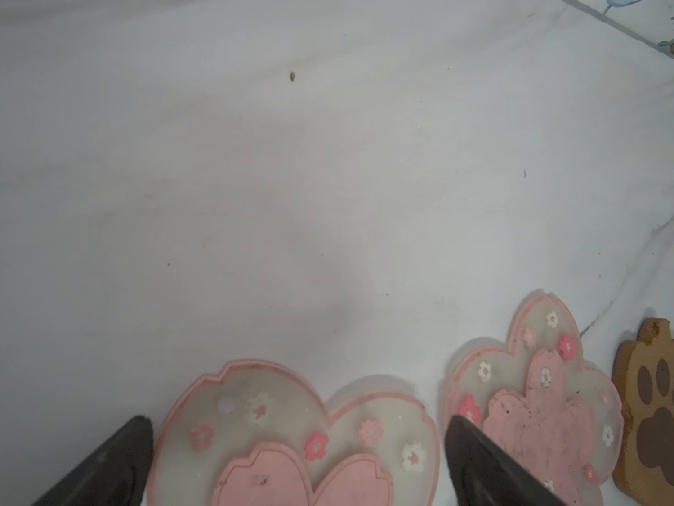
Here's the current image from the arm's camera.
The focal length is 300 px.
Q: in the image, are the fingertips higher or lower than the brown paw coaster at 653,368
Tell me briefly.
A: In the image, the fingertips appear lower than the brown paw coaster at 653,368.
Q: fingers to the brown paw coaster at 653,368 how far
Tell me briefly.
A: Around 27.7 cm, I'd say.
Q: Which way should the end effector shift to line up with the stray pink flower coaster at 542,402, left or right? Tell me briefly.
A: Right.
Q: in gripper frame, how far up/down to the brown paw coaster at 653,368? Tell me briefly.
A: The gripper should go 7.0 cm down.
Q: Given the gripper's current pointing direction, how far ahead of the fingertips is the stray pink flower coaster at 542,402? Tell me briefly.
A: 5.7 cm or so.
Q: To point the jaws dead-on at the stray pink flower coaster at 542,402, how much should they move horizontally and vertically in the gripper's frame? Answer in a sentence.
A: The gripper should go 13.9 cm to the right and 5.5 cm down.
